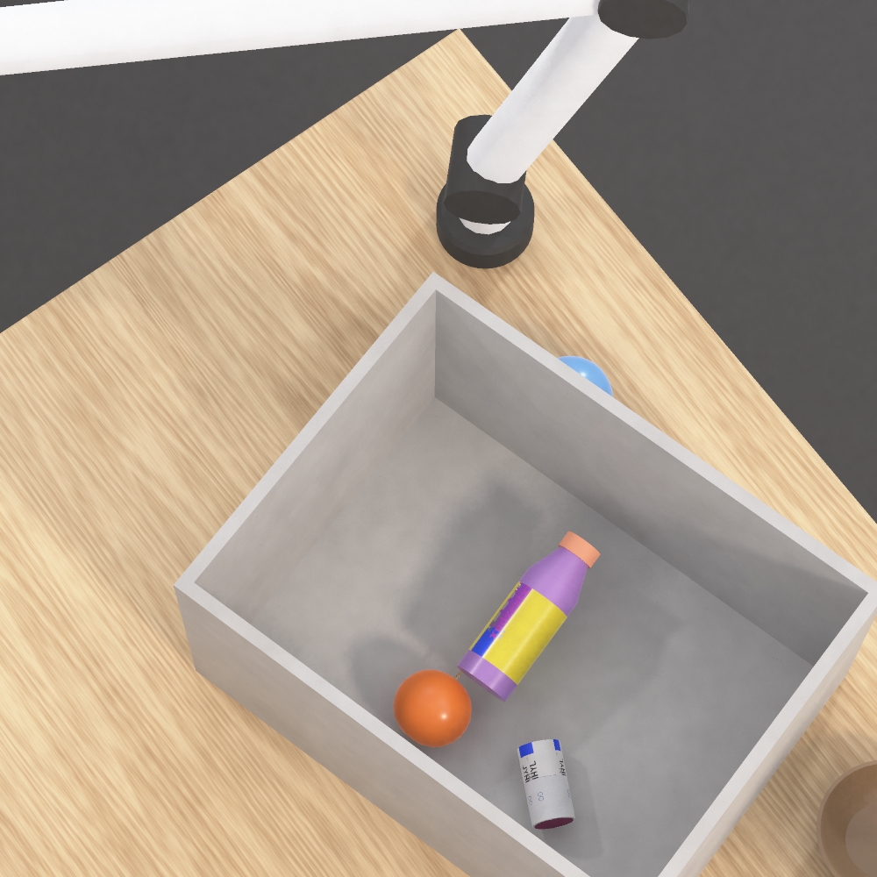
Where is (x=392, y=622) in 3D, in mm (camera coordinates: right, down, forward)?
(-36, 142, 2287)

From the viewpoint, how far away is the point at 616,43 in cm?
203.9

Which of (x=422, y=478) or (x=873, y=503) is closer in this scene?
(x=422, y=478)

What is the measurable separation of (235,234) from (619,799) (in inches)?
21.91

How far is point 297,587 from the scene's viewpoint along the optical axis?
229.7 cm

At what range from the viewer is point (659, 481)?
2168 millimetres

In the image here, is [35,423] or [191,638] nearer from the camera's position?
[191,638]

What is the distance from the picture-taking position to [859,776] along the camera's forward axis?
222.3cm

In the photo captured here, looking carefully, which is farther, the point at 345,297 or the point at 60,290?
the point at 60,290

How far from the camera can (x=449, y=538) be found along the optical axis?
2311 millimetres

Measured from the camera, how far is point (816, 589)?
2.134 meters

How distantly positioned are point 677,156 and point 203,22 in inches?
59.43

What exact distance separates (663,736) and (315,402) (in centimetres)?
38.4

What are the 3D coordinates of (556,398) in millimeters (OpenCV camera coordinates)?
(86, -29, 2168)

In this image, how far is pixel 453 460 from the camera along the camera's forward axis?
2333mm

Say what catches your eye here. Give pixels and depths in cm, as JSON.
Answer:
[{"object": "bottle", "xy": [529, 618], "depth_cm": 221.2}]

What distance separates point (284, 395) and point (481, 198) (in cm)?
22.9

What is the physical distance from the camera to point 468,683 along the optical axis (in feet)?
7.450
